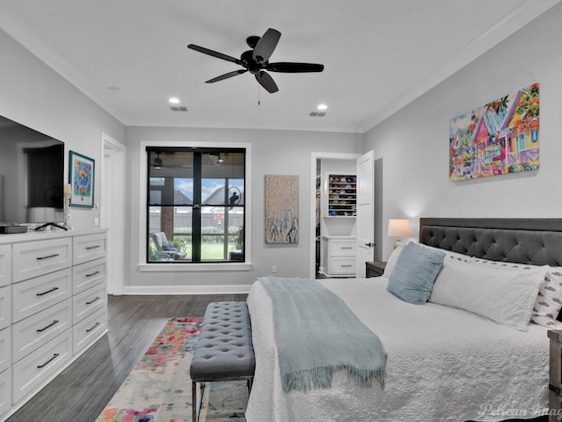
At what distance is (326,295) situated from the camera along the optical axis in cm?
239

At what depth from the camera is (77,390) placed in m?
2.14

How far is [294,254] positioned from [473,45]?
343 centimetres

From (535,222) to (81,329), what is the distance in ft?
12.0

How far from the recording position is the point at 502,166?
7.97 ft

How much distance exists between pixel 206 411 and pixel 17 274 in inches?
58.0

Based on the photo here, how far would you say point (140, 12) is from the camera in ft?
7.28

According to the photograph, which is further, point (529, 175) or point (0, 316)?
point (529, 175)

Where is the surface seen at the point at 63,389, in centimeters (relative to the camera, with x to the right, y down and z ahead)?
(-154, 126, 215)

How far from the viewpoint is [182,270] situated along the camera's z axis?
15.7 feet

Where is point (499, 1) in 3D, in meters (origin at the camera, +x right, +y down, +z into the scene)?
(1.48, -1.42, 2.14)

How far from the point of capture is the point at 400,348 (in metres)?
1.59

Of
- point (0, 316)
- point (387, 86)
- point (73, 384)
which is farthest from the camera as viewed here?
point (387, 86)

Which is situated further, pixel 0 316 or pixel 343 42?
pixel 343 42

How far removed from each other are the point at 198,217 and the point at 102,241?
1935 mm

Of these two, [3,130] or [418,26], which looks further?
[418,26]

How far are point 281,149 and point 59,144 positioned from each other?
3.05 meters

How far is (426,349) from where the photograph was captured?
1607 mm

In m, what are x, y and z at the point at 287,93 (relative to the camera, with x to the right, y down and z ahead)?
(0.08, -1.40, 3.70)

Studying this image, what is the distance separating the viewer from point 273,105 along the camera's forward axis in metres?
4.13

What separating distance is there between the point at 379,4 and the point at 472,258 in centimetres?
204

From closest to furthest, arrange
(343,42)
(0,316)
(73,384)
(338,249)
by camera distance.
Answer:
(0,316)
(73,384)
(343,42)
(338,249)

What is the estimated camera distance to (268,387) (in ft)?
4.84
